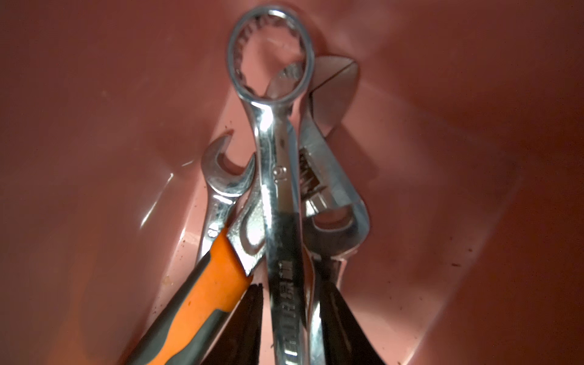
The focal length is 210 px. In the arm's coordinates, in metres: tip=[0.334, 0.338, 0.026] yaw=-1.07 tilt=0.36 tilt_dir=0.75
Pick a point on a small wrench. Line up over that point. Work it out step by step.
Small wrench: at (228, 186)
Going straight down, the gripper lands at: (289, 296)
Offset right in the picture ≈ -0.028 m
Offset up in the picture ≈ 0.046 m
Picture right, in the arm's axes = (cos(yaw), sin(yaw)) = (cos(-1.07), sin(-1.07)) = (0.480, -0.877)
Picture up, in the arm's axes = (-sin(yaw), cos(yaw)) = (0.877, 0.480)
Move = offset right × picture right + offset up × picture up = -0.028 × (0.480, -0.877) + 0.046 × (0.877, 0.480) = (0.027, 0.047) m
New position = tip + move = (0.334, 0.338) + (0.027, 0.047) = (0.361, 0.385) m
Distance to move = √(0.027² + 0.047²) = 0.054 m
Already lined up (within 0.02 m)? 0.054 ≥ 0.02, so no
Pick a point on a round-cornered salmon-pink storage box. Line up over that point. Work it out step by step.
Round-cornered salmon-pink storage box: at (457, 146)
Going straight down, the gripper lands at: (289, 296)
Offset right in the picture ≈ 0.073 m
Offset up in the picture ≈ 0.065 m
Picture right, in the arm's axes = (cos(yaw), sin(yaw)) = (cos(-1.07), sin(-1.07)) = (0.480, -0.877)
Picture up, in the arm's axes = (-sin(yaw), cos(yaw)) = (0.877, 0.480)
Move = offset right × picture right + offset up × picture up = 0.073 × (0.480, -0.877) + 0.065 × (0.877, 0.480) = (0.092, -0.033) m
New position = tip + move = (0.334, 0.338) + (0.092, -0.033) = (0.426, 0.305) m
Distance to move = √(0.092² + (-0.033)²) = 0.098 m
Already lined up (within 0.02 m)? 0.098 ≥ 0.02, so no
